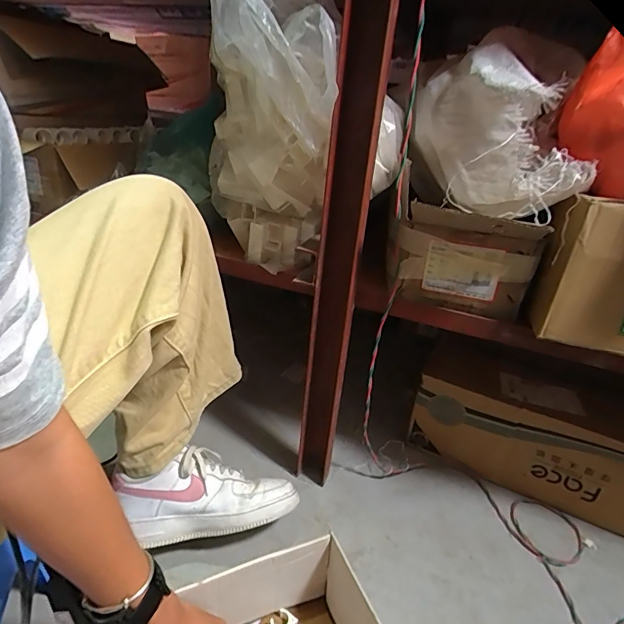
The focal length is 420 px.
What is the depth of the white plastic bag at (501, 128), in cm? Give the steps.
Endpoints: (412, 164), (596, 166)
Physical span ~ 22.1 cm
Span in pixels = sqrt((596 - 412)**2 + (166 - 164)**2) = 184 px
Depth = focal length * physical span / span in pixels = 420 * 22.1 / 184 = 50.4 cm
